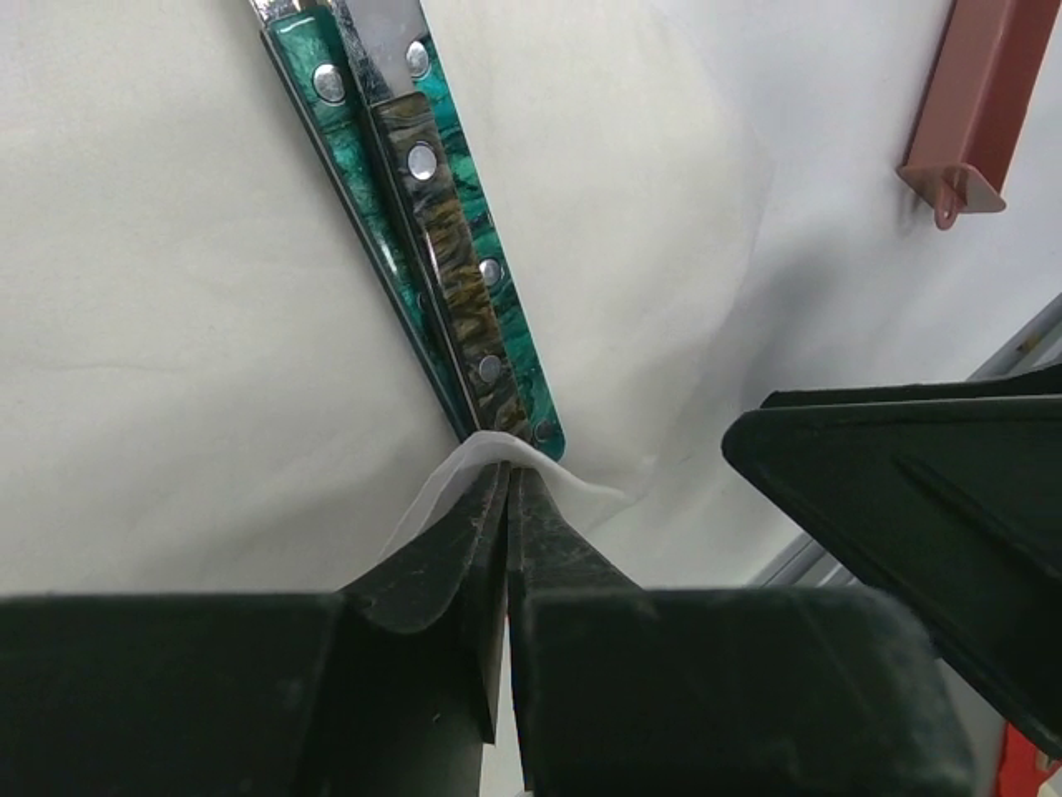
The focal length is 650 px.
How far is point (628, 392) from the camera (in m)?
0.20
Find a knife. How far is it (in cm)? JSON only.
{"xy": [359, 65], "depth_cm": 11.5}
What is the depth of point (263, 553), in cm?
14.2
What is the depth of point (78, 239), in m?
0.11
